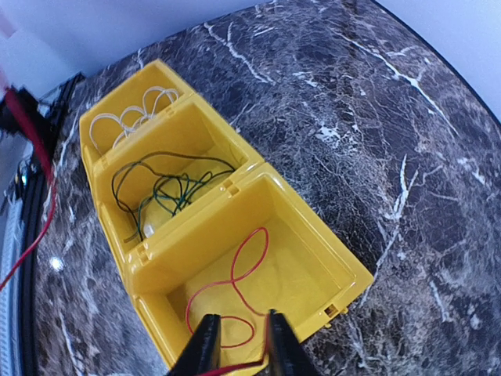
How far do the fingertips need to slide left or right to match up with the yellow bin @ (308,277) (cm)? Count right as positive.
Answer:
+5.9
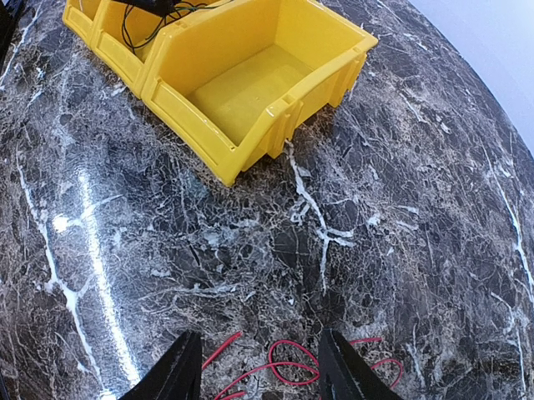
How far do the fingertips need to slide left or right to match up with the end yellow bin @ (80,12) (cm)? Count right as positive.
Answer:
-23.0
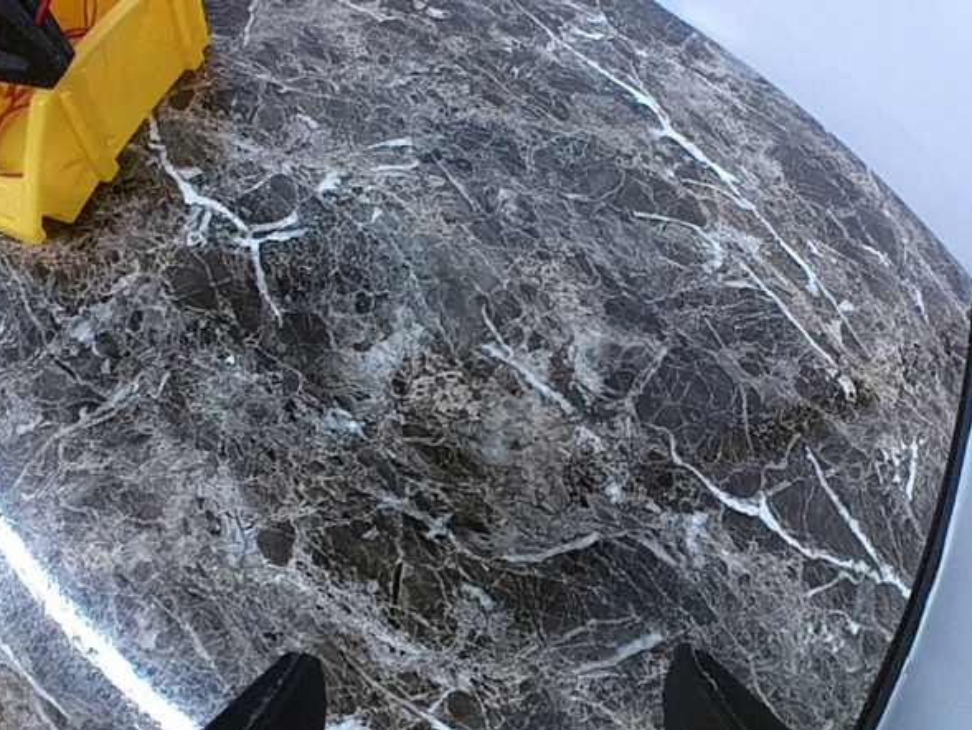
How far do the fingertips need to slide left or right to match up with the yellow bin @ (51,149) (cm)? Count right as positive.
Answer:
-19.1
